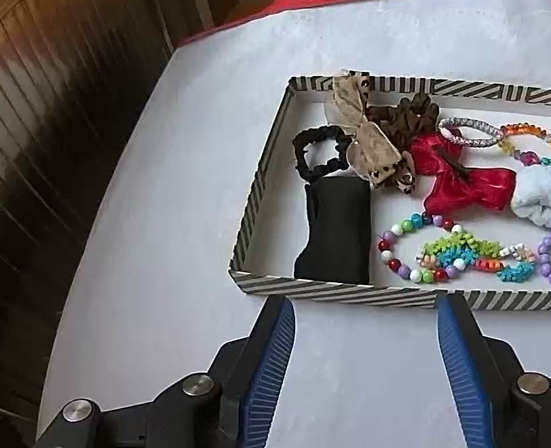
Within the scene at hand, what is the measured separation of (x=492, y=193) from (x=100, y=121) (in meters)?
0.508

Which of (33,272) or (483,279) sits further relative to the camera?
(33,272)

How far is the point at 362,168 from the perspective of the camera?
339 millimetres

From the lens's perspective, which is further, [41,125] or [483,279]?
[41,125]

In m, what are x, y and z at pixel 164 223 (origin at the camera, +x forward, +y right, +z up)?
(0.382, -0.104, -0.001)

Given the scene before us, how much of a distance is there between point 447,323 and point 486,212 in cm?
25.2

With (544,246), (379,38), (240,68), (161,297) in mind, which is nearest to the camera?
(544,246)

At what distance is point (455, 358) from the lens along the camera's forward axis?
0.303 ft

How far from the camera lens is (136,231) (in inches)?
15.12

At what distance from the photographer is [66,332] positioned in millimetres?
337

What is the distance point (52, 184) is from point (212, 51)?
26.0 cm

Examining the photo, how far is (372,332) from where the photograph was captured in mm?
286

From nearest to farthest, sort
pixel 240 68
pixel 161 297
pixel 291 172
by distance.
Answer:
1. pixel 161 297
2. pixel 291 172
3. pixel 240 68

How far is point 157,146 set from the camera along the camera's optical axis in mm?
443

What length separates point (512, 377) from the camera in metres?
0.074

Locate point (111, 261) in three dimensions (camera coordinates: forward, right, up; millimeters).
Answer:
(370, -155, -36)

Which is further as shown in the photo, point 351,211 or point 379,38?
point 379,38

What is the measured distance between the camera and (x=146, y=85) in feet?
2.123

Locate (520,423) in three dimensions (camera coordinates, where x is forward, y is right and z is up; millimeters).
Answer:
(64, 45, -40)

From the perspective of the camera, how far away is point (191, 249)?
14.17 inches

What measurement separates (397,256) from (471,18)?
0.306 meters

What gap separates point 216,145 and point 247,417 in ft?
1.218

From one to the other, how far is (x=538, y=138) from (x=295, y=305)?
287mm
